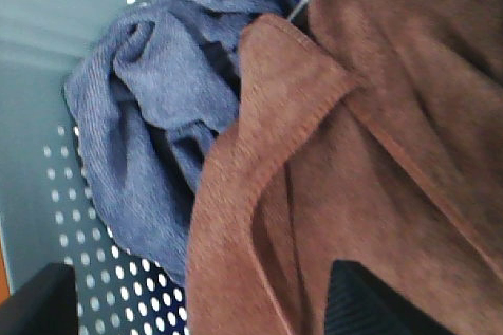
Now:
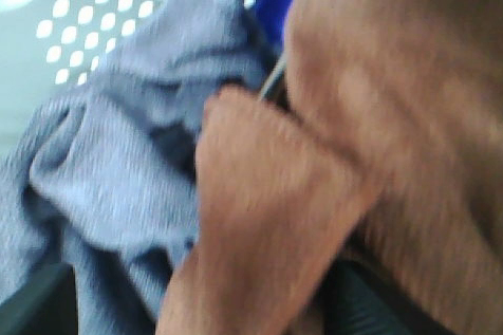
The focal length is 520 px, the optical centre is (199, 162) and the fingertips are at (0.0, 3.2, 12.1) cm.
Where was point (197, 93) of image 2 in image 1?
[234, 22]
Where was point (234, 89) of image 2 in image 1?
[271, 13]
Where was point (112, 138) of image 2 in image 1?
[176, 45]
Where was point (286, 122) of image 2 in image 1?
[305, 35]
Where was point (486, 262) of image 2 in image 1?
[425, 126]
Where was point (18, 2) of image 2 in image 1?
out of view
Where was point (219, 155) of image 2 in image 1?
[260, 54]
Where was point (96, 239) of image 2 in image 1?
[156, 117]
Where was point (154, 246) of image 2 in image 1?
[189, 135]
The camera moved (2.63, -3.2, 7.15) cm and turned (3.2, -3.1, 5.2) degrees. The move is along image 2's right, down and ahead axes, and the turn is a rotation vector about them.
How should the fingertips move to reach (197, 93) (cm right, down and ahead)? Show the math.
In image 1: (234, 22)
Lens distortion: small
Corrected for the turn = (234, 22) rotated by (-3.2, 3.1, -5.2) degrees = (250, 48)
Disparity in x = 250 − 197 = 53 px
Pixels from centre = 250 − 199 = 51 px
Depth = (focal length × move right − pixels from centre × move ahead) / disparity = (520 × 2.63 − 51 × 7.15) / 53 = (1367.6 − 364.65) / 53 = 1002.95 / 53 = 18.9 cm
Right of the camera = (x − centre x) × depth / focal length = (197 − 199) × 18.9 / 520 = -0.1 cm
Down from the camera = (y − centre y) × depth / focal length = (93 − 162) × 18.9 / 520 = -2.5 cm
From the fingertips = (right, down, depth) − fingertips = (-0.1, -2.5, 18.9) − (0.0, 3.2, 12.1) = (-0.1, -5.7, 6.8) cm
If I closed now, would that point be between the fingertips? no
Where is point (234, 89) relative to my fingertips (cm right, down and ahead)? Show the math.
In image 1: (271, 13)
Lens distortion: small
Corrected for the turn = (271, 13) rotated by (-3.2, 3.1, -5.2) degrees = (286, 36)
Disparity in y = 36 − 89 = -53 px
Pixels from centre = 36 − 162 = -126 px
Depth = (focal length × move down − pixels from centre × move ahead) / disparity = (520 × (-3.2) − (-126) × 7.15) / (-53) = (-1664 − (-900.9)) / (-53) = -763.1 / (-53) = 14.4 cm
Right of the camera = (x − centre x) × depth / focal length = (234 − 199) × 14.4 / 520 = 1.0 cm
Down from the camera = (y − centre y) × depth / focal length = (89 − 162) × 14.4 / 520 = -2.0 cm
From the fingertips = (right, down, depth) − fingertips = (1.0, -2.0, 14.4) − (0.0, 3.2, 12.1) = (1.0, -5.2, 2.3) cm
If I closed now, would that point be between the fingertips? no
